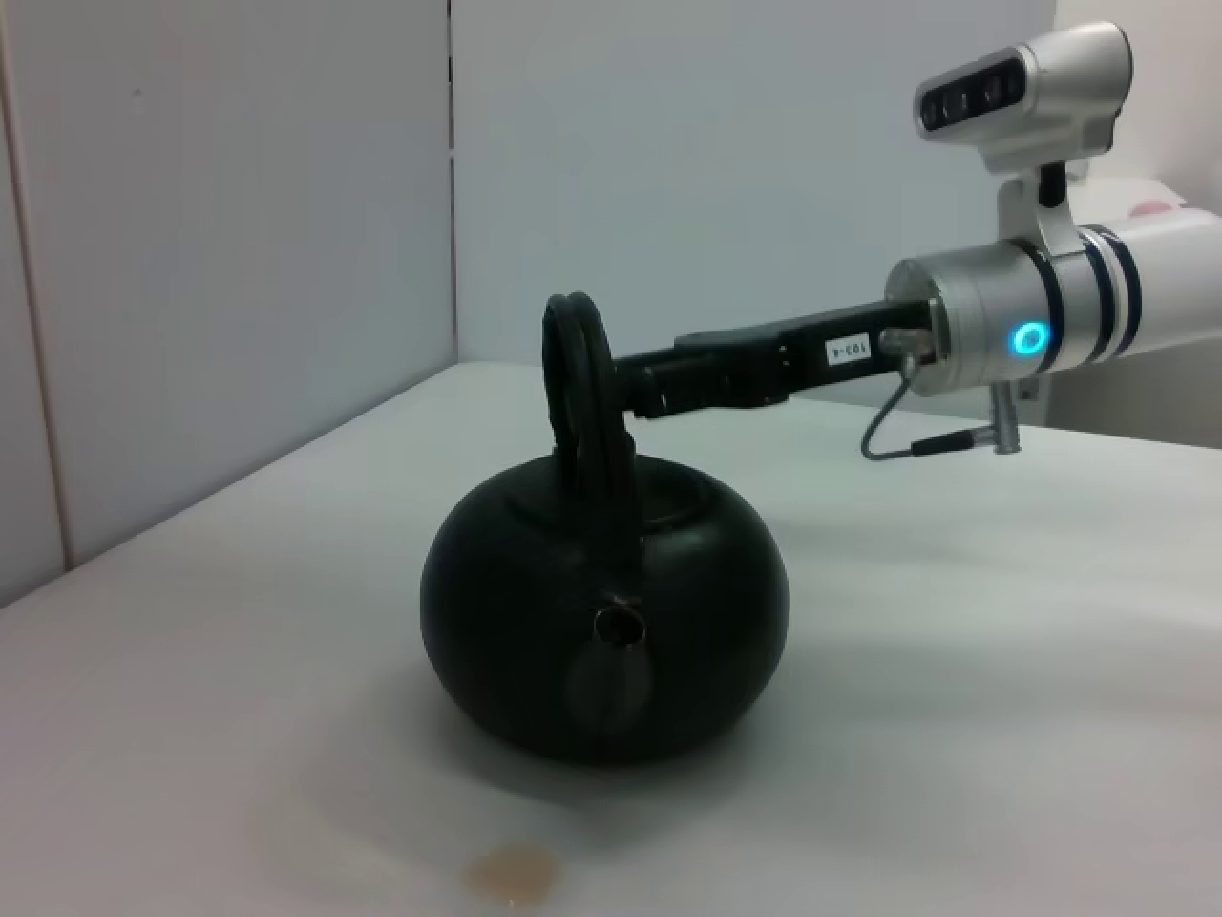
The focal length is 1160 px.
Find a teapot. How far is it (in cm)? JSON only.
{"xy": [606, 631], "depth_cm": 37.0}
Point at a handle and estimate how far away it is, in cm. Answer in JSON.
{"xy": [579, 381], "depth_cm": 36.8}
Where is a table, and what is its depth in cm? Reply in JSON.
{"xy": [993, 725], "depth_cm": 43.9}
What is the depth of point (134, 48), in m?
0.54
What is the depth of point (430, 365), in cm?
87.0
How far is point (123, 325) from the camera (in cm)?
55.5
